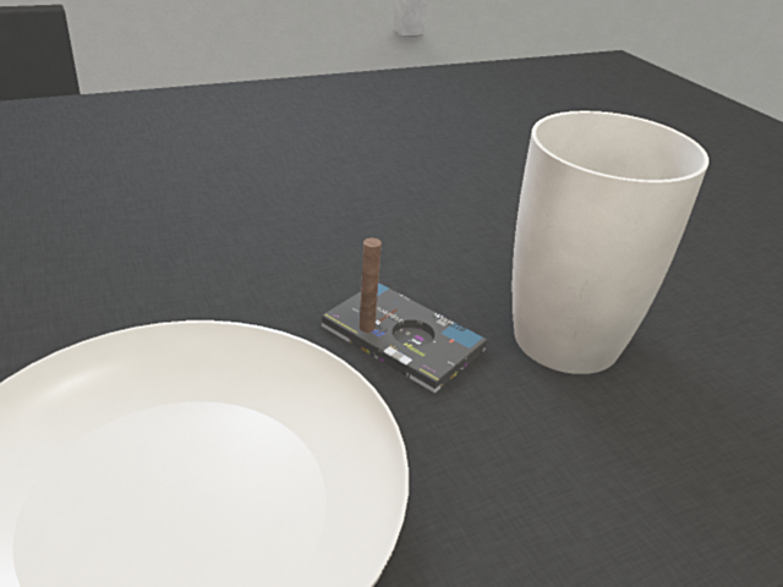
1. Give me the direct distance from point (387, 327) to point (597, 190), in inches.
6.4 inches
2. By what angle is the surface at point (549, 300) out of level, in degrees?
83°
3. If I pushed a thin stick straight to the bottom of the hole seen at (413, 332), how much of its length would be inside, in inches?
0.3 inches
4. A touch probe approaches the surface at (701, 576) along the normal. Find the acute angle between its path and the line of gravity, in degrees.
0°
